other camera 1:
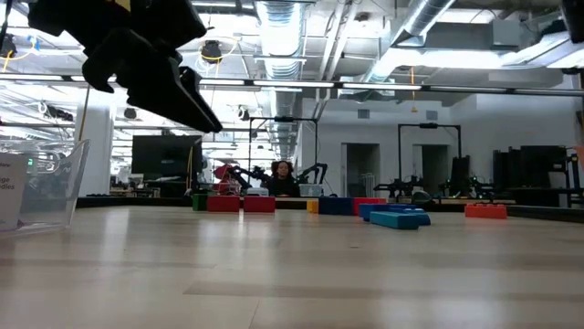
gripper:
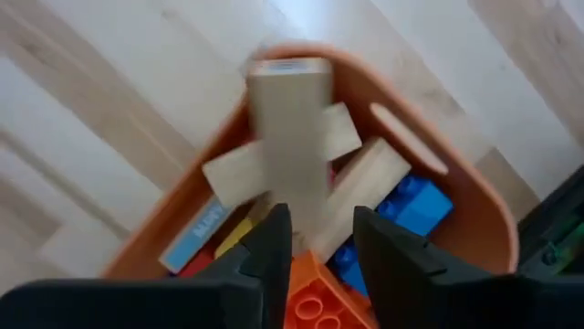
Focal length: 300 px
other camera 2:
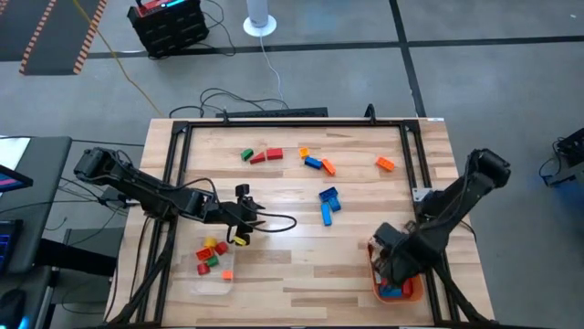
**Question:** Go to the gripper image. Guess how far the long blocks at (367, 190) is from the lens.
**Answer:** 14.8 centimeters

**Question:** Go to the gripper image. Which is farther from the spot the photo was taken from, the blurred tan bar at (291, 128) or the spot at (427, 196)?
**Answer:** the spot at (427, 196)

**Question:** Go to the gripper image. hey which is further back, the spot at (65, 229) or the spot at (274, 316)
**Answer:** the spot at (65, 229)

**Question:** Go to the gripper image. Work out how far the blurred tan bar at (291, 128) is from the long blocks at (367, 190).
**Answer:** 5.4 centimeters

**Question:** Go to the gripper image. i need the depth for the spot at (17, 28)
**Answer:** 17.1 centimeters

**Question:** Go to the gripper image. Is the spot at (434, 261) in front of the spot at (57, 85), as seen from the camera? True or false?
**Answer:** true

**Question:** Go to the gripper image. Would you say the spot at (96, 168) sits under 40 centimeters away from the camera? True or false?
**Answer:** true

